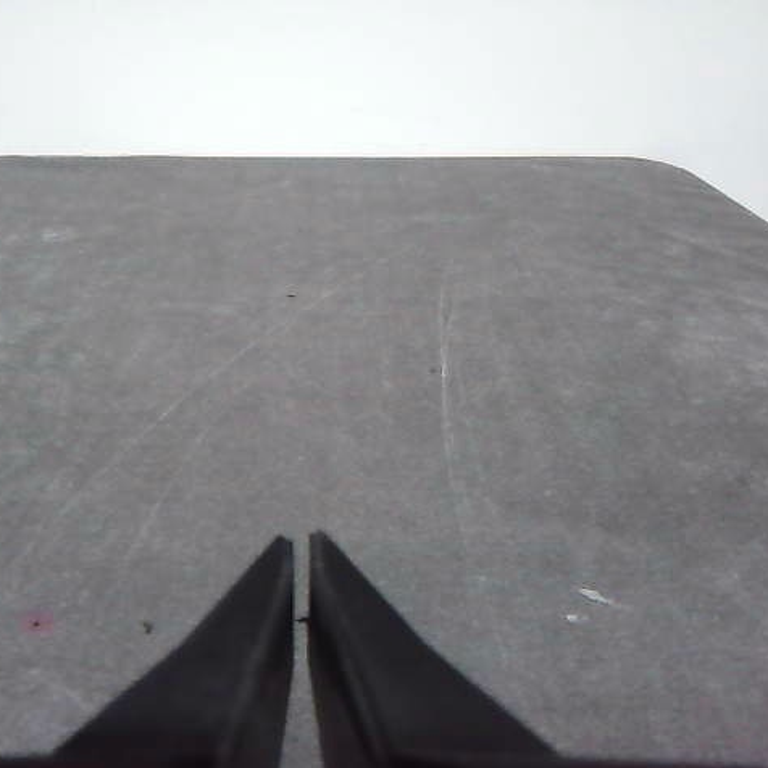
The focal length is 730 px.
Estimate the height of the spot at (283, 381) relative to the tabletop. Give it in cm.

about 0.0 centimetres

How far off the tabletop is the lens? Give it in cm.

about 20.6 centimetres

